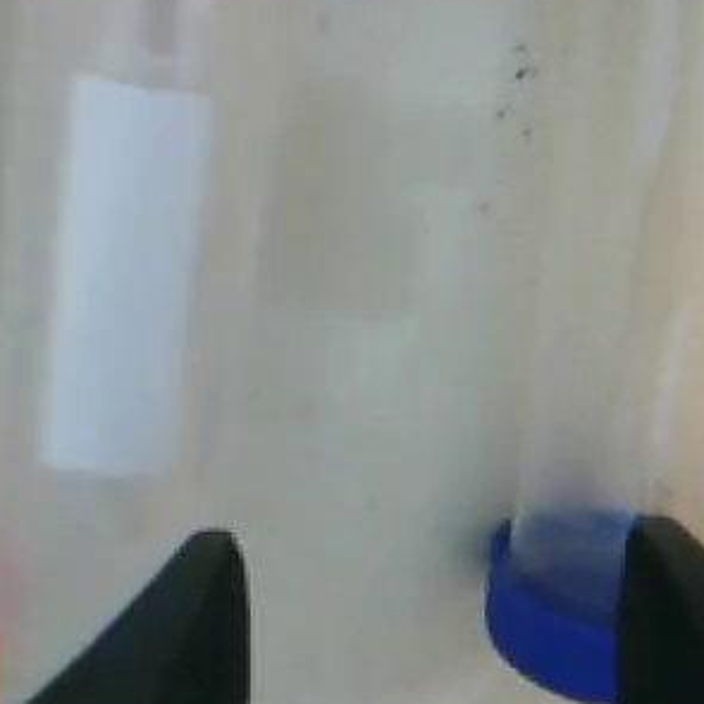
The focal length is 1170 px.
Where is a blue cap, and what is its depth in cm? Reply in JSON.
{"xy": [554, 609], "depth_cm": 15.8}
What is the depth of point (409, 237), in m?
0.15
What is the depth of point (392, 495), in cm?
16.7
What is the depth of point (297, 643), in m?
0.17
